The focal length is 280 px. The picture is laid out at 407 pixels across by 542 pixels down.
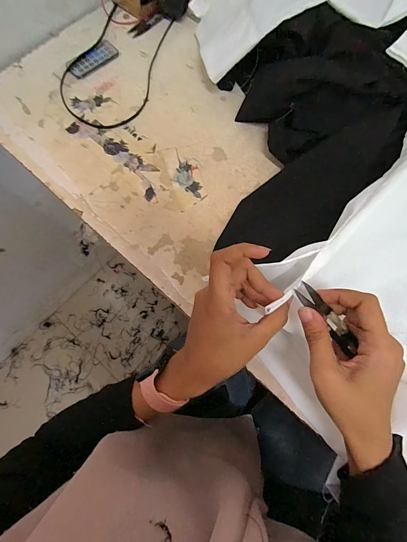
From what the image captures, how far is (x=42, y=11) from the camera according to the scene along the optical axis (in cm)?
43.0

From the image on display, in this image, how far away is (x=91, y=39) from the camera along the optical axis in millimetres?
453

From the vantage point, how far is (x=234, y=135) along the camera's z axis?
0.425 m

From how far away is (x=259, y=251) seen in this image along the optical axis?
237mm

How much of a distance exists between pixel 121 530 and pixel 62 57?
598 mm

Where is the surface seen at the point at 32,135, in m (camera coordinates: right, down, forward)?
(-0.254, -0.202, 0.415)

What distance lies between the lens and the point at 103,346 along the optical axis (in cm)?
105.4

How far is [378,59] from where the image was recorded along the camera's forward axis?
0.357 meters

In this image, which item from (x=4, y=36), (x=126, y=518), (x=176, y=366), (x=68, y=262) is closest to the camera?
(x=126, y=518)

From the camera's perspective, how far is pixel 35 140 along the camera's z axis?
0.414m

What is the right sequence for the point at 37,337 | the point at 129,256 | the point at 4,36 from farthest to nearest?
the point at 37,337
the point at 4,36
the point at 129,256

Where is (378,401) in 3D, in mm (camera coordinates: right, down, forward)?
(136, 102, 218)

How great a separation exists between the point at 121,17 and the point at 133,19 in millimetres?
21

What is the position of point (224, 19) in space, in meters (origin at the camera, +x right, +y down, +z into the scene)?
(0.030, -0.367, 0.407)

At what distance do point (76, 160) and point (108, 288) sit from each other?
0.760 meters

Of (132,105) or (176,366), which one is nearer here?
(176,366)

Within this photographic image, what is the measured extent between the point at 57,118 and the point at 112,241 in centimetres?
22.1

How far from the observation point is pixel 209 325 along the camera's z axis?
243 millimetres

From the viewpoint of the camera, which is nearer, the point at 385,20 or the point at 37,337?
the point at 385,20

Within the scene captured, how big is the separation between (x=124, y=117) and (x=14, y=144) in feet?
0.540

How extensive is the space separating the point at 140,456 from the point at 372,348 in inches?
8.89

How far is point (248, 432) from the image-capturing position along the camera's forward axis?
0.426m

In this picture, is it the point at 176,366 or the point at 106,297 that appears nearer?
the point at 176,366
